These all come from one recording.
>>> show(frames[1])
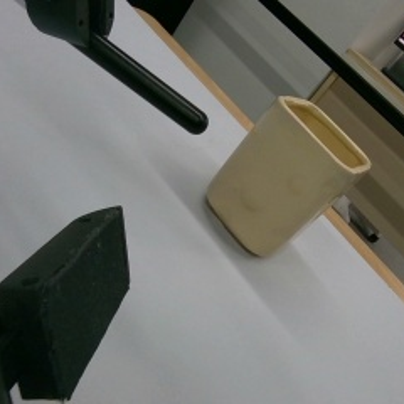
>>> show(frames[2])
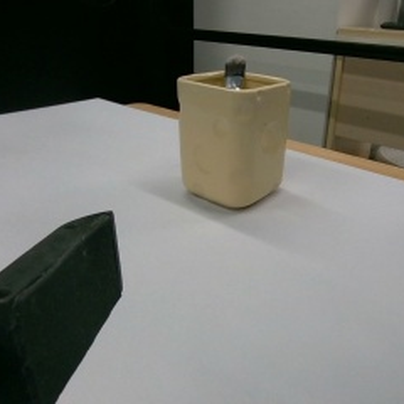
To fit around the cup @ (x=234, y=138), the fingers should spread 98 millimeters.
